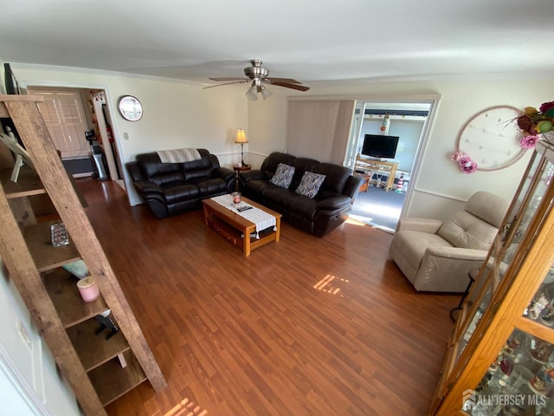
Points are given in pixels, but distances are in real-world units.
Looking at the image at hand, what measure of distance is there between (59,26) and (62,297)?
1728 mm

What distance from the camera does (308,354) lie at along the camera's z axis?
174 cm

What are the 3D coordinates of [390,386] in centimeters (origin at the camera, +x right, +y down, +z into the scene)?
(81, 126, 157)

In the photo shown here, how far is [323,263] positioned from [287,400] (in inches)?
62.0

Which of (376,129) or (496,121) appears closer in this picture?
(496,121)

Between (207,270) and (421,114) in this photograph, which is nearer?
(207,270)

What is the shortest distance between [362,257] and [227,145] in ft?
13.0

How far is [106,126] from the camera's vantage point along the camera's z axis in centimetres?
497

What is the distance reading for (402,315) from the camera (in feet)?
6.99

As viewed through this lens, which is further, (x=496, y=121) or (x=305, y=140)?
(x=305, y=140)

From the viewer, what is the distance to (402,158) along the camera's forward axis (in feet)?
21.5

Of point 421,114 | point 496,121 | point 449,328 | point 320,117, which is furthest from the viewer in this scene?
point 421,114

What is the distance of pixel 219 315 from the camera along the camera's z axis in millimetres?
2051

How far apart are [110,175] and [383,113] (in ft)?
24.1

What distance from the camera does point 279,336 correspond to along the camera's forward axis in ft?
6.15

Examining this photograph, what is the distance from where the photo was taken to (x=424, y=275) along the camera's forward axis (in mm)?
2285

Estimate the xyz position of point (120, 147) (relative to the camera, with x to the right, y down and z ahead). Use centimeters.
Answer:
(-277, -107, 393)

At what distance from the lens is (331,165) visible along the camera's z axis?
3873mm

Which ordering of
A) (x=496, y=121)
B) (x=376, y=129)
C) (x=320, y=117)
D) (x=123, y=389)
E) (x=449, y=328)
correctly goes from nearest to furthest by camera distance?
1. (x=123, y=389)
2. (x=449, y=328)
3. (x=496, y=121)
4. (x=320, y=117)
5. (x=376, y=129)

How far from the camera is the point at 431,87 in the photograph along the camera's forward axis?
2838mm

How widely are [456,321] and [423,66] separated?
2435 millimetres

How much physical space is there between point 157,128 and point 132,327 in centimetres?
398

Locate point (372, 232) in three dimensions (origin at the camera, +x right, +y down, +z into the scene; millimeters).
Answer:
(1568, 404, 3631)
